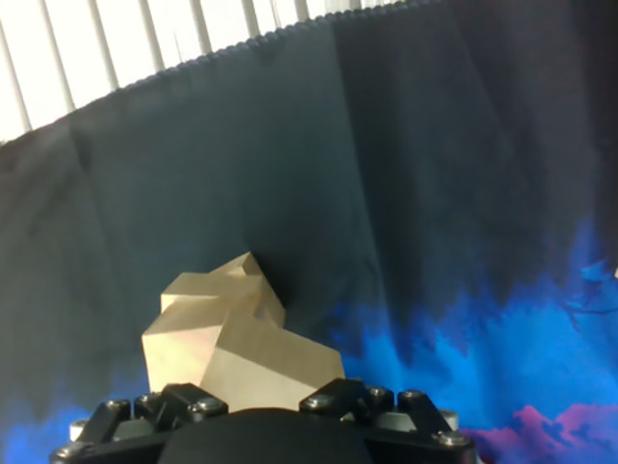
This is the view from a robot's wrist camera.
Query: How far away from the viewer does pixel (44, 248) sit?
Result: roughly 48.1 cm
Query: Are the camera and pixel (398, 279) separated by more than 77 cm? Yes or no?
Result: no
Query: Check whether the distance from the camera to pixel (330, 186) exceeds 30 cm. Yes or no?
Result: yes
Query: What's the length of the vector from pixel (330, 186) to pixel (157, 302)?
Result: roughly 17.6 cm
